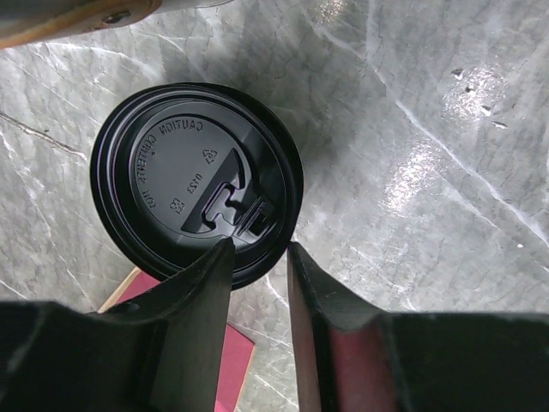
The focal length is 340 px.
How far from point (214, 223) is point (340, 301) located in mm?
92

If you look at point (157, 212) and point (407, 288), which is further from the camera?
point (407, 288)

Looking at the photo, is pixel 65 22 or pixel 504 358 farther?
pixel 65 22

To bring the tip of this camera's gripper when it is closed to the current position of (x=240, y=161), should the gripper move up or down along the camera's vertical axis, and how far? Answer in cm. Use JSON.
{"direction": "up", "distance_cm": 3.8}

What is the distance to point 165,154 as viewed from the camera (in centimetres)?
14.9

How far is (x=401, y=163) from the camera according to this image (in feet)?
0.523

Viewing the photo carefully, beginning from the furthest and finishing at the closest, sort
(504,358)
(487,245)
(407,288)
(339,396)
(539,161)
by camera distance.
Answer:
(407,288), (487,245), (539,161), (339,396), (504,358)

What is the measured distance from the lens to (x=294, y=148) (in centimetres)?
14.6

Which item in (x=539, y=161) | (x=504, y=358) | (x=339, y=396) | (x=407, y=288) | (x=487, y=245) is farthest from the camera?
(x=407, y=288)

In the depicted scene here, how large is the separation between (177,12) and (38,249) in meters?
0.223

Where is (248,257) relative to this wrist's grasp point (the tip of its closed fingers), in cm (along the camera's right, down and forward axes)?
(-0.6, 0.7, 1.6)

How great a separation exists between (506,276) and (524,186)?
0.184ft

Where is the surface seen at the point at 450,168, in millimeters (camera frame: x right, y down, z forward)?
(83, -18, 155)

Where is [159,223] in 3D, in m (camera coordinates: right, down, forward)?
(-0.056, 0.008, 0.164)

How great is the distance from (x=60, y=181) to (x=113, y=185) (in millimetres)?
95

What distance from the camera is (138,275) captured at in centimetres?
23.9

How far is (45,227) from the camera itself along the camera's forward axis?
0.249 meters

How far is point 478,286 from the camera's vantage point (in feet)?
0.616

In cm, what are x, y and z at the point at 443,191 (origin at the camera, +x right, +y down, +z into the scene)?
(8.2, -0.8, 16.2)

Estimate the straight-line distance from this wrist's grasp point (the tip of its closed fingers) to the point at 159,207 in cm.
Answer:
5.3

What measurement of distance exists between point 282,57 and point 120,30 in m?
0.078

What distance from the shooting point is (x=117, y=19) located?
0.240 feet

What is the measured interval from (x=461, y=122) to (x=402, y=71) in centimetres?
3.4

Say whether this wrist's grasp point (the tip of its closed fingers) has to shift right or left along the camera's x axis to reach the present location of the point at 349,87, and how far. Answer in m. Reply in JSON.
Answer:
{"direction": "right", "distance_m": 0.039}

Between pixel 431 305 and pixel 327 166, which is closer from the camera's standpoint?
pixel 327 166

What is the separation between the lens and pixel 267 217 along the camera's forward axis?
15.7 centimetres

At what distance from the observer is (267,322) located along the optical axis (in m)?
0.249
